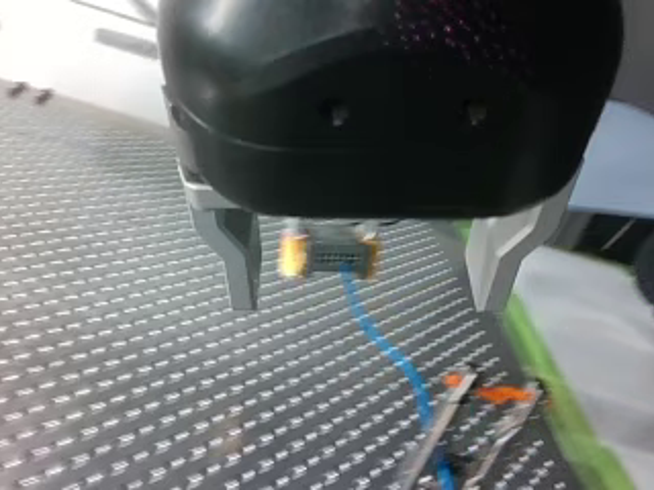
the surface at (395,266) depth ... 65.6 cm
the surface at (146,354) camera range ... 41.1 cm
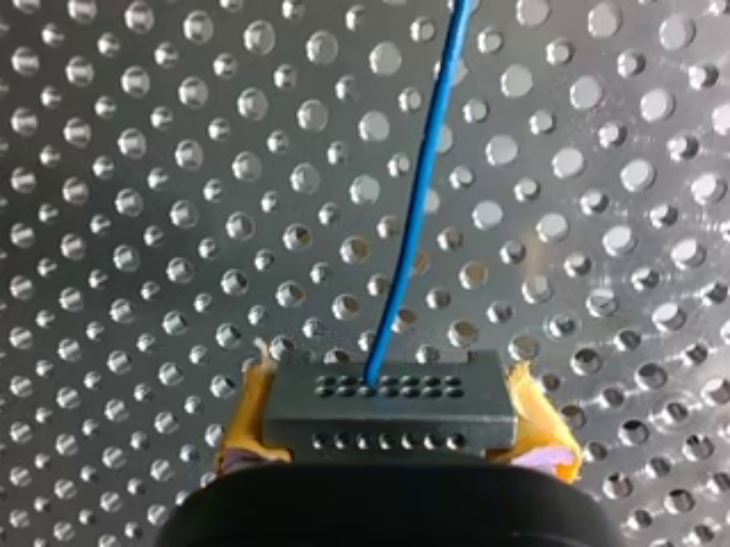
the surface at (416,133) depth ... 21.3 cm
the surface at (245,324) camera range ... 24.1 cm
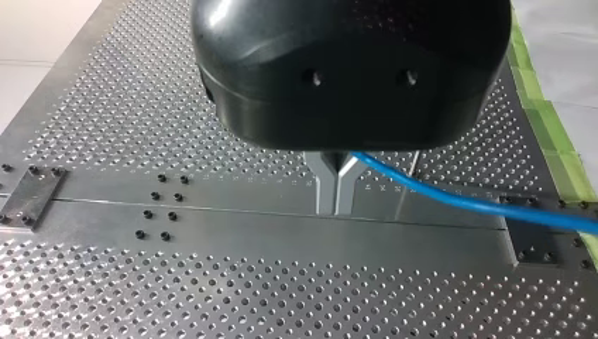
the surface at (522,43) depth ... 81.4 cm
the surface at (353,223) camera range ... 53.6 cm
